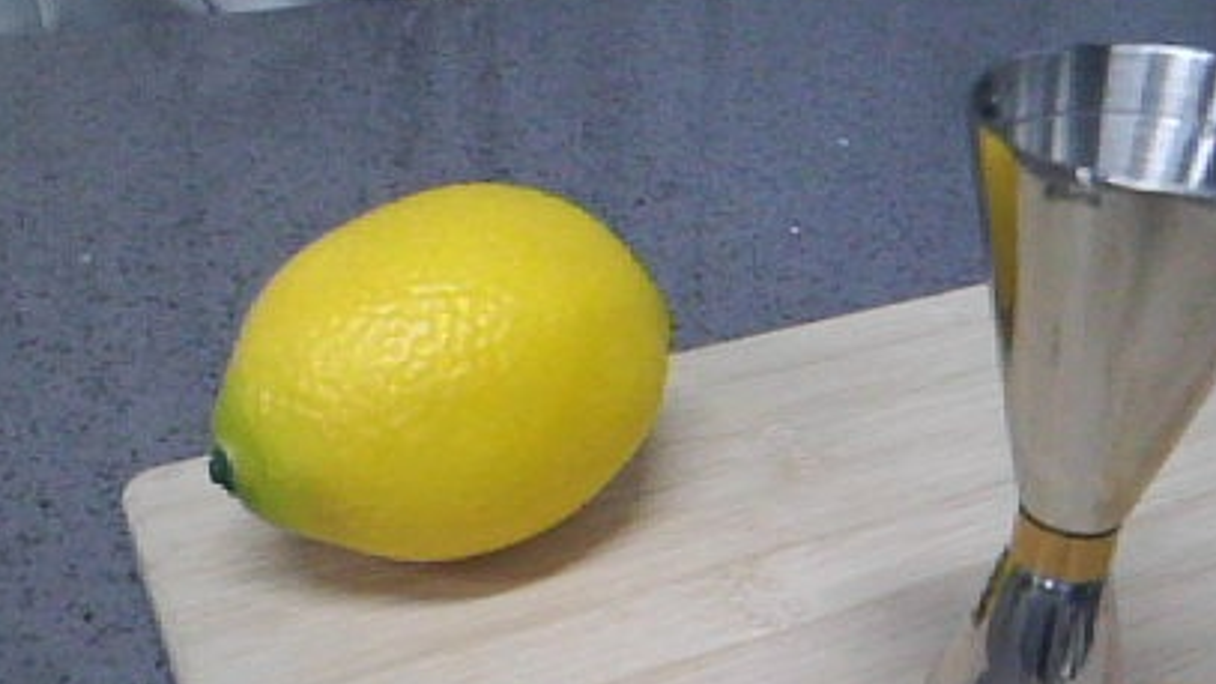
Operator: How far are the lemon seen at <443, 380> and the jigger seen at <1154, 240> from each other? (in cm) Just the number.
Robot: 12.6
Operator: What's the distance from my viewpoint to the jigger seen at <1154, 240>? (in cm) Just the number.
Robot: 16.4
Operator: Before I do anything, I need to know how wide the lemon seen at <443, 380> is. (in cm) Just the number.
Robot: 7.4
Operator: How far does the camera sit from the lemon seen at <443, 380>? (in cm) Just the number.
Robot: 24.7
